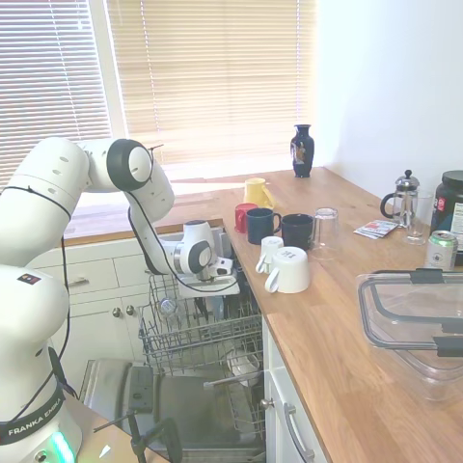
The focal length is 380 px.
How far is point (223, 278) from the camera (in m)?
1.178
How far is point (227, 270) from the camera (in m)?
1.152
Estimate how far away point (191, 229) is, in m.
1.097
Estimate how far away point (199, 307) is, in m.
1.243
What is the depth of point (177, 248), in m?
1.055
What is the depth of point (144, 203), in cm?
88.0
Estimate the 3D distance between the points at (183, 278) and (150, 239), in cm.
22.0
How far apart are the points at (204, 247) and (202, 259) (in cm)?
3.7
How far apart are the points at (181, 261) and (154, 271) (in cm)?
9.6
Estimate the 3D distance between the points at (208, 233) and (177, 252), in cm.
12.8
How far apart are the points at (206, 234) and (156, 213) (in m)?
0.246
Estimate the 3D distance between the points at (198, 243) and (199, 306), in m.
0.278
